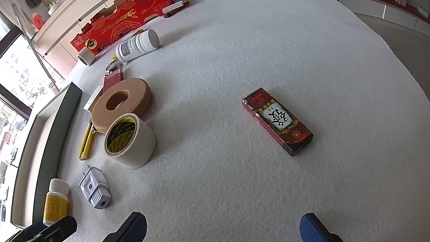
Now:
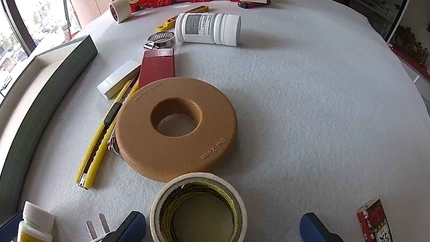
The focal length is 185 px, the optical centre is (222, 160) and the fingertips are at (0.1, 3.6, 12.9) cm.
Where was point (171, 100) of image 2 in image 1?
[115, 94]
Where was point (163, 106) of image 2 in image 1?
[112, 98]
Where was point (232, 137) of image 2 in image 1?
[144, 96]
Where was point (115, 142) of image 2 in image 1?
[95, 128]
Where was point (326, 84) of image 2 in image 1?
[218, 40]
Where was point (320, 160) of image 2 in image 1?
[206, 86]
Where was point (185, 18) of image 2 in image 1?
[119, 47]
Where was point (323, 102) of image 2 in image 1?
[213, 52]
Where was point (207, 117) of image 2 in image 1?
[131, 93]
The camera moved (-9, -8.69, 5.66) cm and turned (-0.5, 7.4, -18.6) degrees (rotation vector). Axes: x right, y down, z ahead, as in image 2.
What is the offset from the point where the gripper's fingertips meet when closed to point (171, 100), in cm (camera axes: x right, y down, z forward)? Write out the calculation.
Same point in image 1: (115, 94)
Lens distortion: too large to triangulate
Depth by eye ≈ 12.3 cm
Right of the camera ≈ -3.6 cm
Down from the camera ≈ -4.3 cm
From the fingertips = (right, down, depth) - fingertips = (-3.6, -4.3, 12.3) - (0.1, 3.6, 12.9) = (-3.7, -7.9, -0.6) cm
Between the fingers? no
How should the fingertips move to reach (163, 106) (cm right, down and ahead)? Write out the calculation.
Same point in image 1: (112, 98)
Lens distortion: too large to triangulate
Depth by eye ≈ 12.3 cm
Right of the camera ≈ -4.2 cm
Down from the camera ≈ -3.8 cm
From the fingertips = (right, down, depth) - fingertips = (-4.2, -3.8, 12.3) - (0.1, 3.6, 12.9) = (-4.3, -7.4, -0.6) cm
Between the fingers? no
